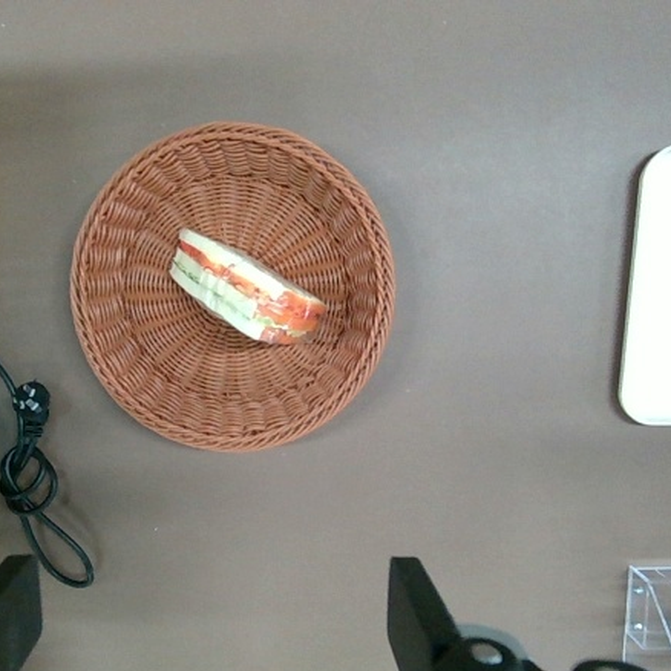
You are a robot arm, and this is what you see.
I need to move sideways to line up with the basket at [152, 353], and the move is nine centimetres to the left.
The sandwich sits thirty-four centimetres from the gripper's fingertips.
Ignoring sideways offset, the basket is ahead of the fingertips along the tool axis by forty-three centimetres.
